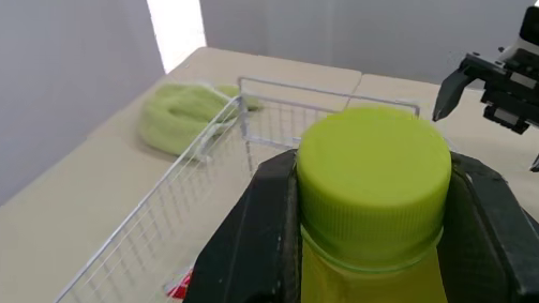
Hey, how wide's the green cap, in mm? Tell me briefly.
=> About 28 millimetres, judging by the image.
